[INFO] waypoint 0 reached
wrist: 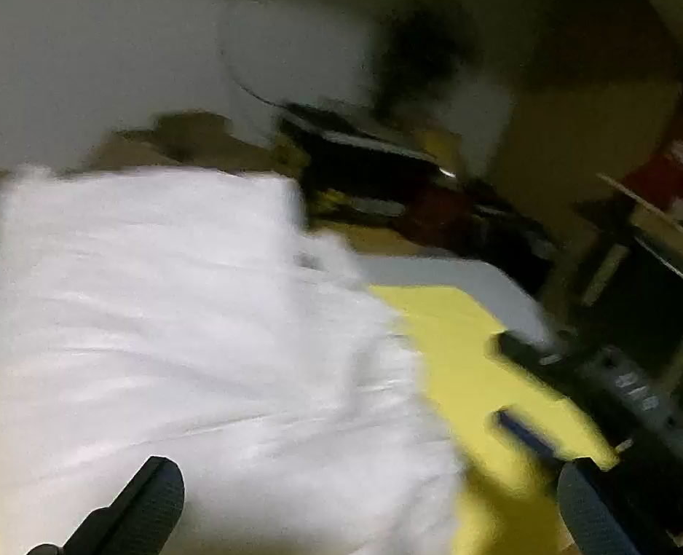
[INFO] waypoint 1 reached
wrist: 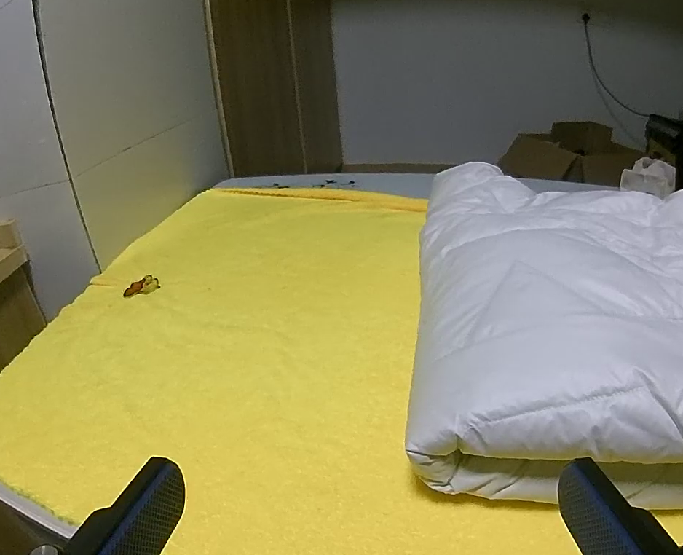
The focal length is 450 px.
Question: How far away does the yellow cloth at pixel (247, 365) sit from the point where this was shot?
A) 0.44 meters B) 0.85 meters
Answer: A

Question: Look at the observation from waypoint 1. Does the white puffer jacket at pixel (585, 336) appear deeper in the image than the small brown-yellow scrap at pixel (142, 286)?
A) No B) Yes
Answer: A

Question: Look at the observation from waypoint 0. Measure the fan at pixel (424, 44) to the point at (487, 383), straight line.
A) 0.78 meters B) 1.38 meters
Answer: B

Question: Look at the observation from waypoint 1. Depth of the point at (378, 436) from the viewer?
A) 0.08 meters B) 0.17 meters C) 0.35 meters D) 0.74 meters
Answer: C

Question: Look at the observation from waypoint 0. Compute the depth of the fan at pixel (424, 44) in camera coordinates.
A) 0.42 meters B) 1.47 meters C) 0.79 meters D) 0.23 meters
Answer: B

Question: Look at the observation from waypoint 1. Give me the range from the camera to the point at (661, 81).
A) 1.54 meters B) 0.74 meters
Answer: A

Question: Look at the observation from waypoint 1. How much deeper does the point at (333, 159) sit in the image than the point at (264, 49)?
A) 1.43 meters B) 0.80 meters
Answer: B

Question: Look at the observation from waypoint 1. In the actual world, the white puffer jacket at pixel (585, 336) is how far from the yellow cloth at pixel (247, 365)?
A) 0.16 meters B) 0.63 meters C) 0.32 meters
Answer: C

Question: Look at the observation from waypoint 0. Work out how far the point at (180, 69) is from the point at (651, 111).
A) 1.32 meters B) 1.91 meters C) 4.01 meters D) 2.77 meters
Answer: B

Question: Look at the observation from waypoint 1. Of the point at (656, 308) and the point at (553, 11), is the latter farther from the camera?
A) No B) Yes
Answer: B

